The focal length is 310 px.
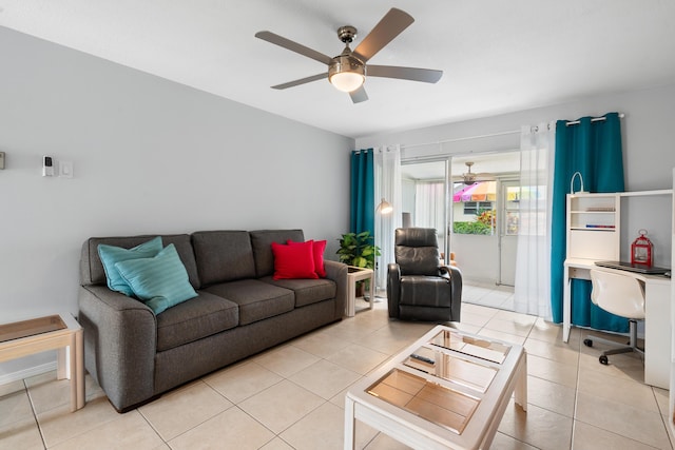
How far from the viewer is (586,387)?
2.17 meters

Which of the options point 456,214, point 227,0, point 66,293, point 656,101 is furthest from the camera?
point 456,214

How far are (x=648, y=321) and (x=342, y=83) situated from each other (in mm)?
2827

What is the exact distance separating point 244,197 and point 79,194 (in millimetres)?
1487

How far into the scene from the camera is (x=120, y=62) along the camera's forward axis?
8.38 ft

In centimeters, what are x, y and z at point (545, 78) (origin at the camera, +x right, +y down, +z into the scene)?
(187, -131, 276)

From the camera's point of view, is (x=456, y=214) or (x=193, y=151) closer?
(x=193, y=151)

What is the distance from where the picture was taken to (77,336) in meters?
1.85

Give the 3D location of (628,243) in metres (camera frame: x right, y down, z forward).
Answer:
(2.90, 0.19, 3.08)

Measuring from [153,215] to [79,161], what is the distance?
67 centimetres

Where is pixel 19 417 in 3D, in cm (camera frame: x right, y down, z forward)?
(-185, 112, 180)

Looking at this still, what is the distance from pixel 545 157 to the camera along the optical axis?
3.48m

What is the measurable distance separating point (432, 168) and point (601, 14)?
2.95 m

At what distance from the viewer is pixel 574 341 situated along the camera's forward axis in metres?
2.94

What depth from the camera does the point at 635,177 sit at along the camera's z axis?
304 cm

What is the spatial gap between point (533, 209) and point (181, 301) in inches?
146

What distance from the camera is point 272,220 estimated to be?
389cm

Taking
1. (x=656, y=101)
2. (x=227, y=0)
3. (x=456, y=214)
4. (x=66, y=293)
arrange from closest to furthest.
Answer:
1. (x=227, y=0)
2. (x=66, y=293)
3. (x=656, y=101)
4. (x=456, y=214)

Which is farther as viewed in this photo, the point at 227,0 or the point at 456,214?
the point at 456,214

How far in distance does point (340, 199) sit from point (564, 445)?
382cm

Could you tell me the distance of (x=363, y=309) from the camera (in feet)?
12.8

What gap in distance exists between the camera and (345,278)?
3357 millimetres
